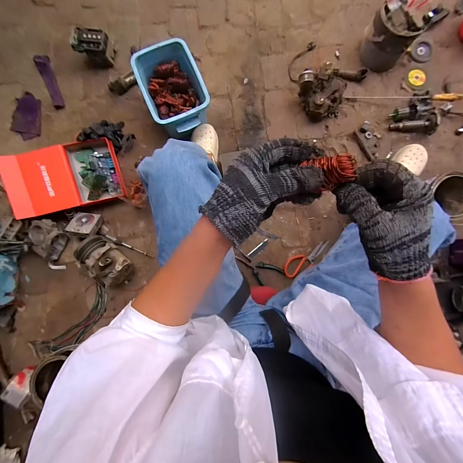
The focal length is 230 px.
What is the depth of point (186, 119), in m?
0.734
